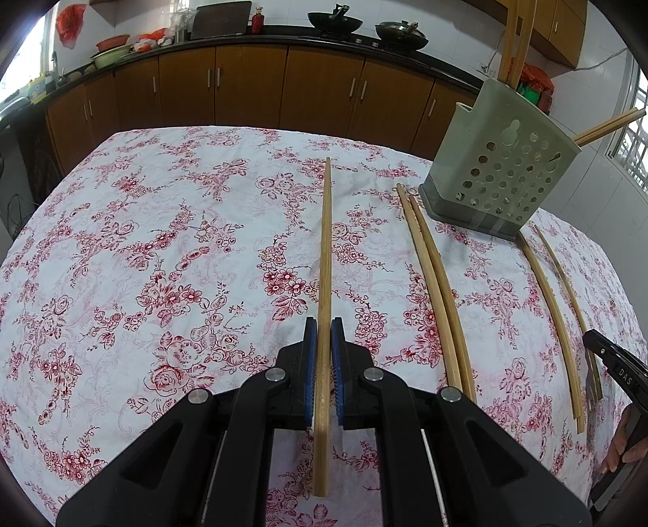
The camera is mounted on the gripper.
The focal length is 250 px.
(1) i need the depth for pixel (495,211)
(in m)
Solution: roughly 0.206m
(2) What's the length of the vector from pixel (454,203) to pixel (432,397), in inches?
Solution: roughly 7.6in
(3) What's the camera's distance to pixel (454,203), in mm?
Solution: roughly 207mm
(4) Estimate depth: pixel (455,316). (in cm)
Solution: roughly 14.7cm
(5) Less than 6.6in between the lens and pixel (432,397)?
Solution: yes
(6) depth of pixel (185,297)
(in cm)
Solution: roughly 12.9cm
